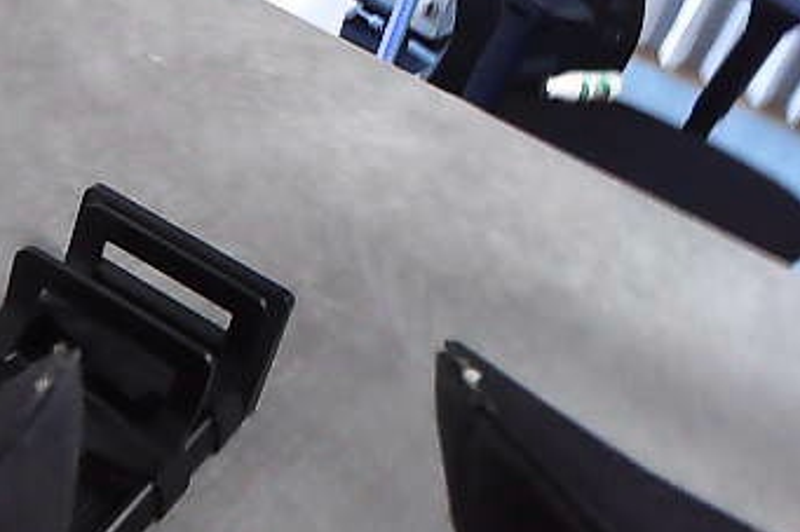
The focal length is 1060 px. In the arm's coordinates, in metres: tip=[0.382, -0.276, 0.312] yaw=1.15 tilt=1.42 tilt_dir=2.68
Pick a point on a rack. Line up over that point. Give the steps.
Rack: at (163, 322)
Spot straight below the gripper: below the picture
Gap right in the picture: about 0.009 m
Gap up in the picture: about 0.305 m
Picture right, in the arm's axes = (cos(yaw), sin(yaw)) = (cos(1.15), sin(1.15)) = (0.408, 0.913)
Picture up, in the arm's axes = (-sin(yaw), cos(yaw)) = (-0.913, 0.408)
Move = gap right * picture right + gap up * picture up = 0.009 * (0.408, 0.913) + 0.305 * (-0.913, 0.408) = (-0.275, 0.133) m
Goal = tip + move = (0.382, -0.276) + (-0.275, 0.133) = (0.107, -0.143) m
Distance to move = sqrt((-0.275)^2 + 0.133^2) = 0.305 m
Already lined up (within 0.02 m)? 0.305 >= 0.02, so no
